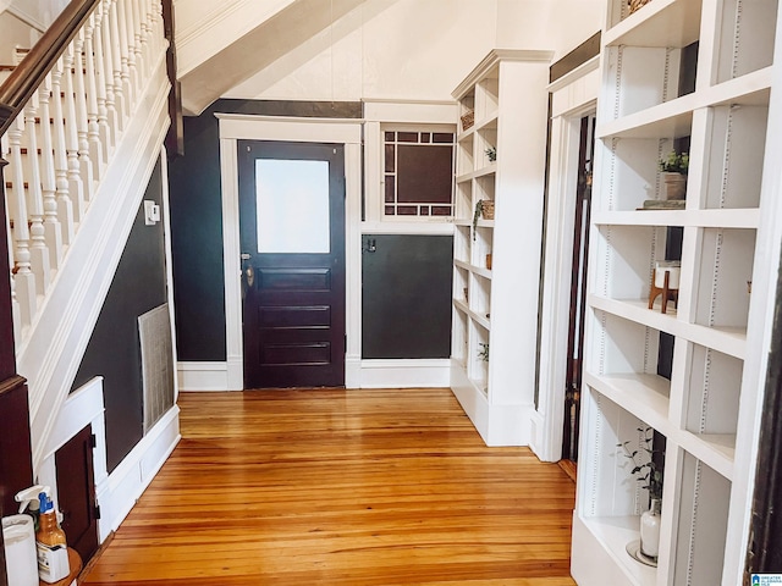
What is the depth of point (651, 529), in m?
1.86
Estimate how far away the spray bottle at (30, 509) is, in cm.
152.8
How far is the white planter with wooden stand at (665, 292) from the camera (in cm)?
171.3
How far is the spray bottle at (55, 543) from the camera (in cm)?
151.3
